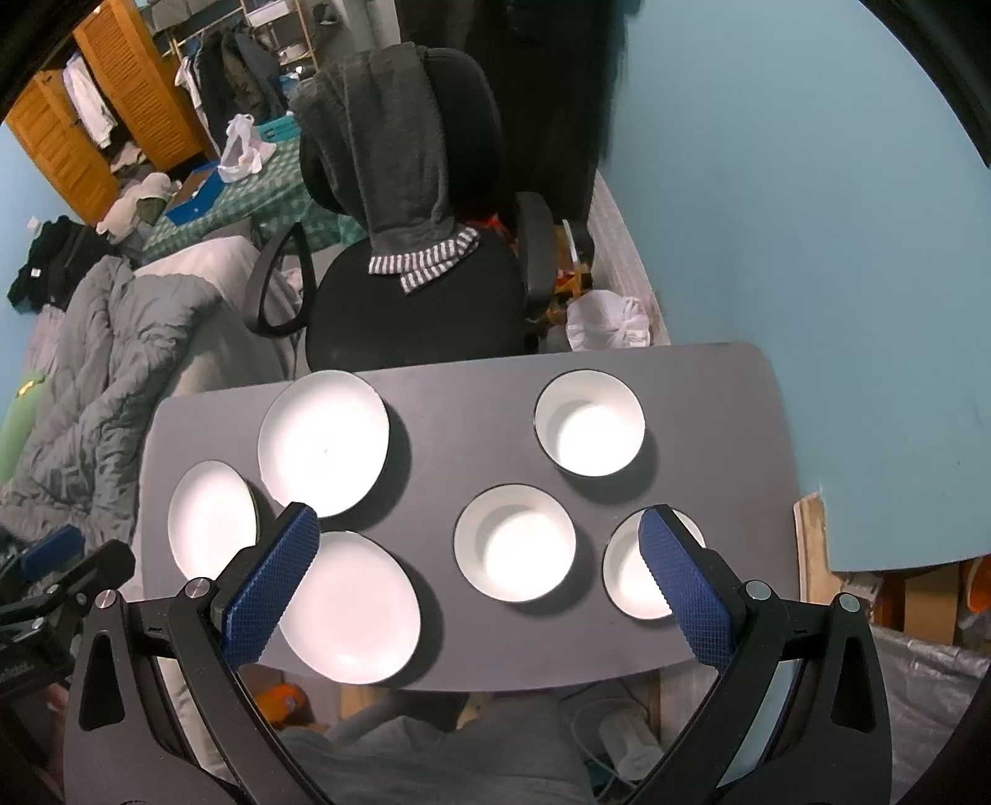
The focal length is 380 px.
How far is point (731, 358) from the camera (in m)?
0.420
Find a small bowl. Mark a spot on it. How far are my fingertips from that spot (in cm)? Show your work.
Where the fingertips would meet: at (484, 506), depth ≈ 12.9 cm
Small bowl: at (589, 426), depth ≈ 40.2 cm
Forward = object depth - fingertip depth = 40.2 - 12.9 = 27.3 cm
Right of the fingertips ≈ 11.7 cm
Down from the fingertips ≈ -1.0 cm
Distance = √(forward² + right² + down²) = √(27.3² + 11.7² + (-1.0)²) = 29.7 cm
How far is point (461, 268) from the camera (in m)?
0.771
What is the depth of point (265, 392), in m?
0.463
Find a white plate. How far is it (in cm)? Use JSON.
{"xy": [325, 431], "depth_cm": 42.6}
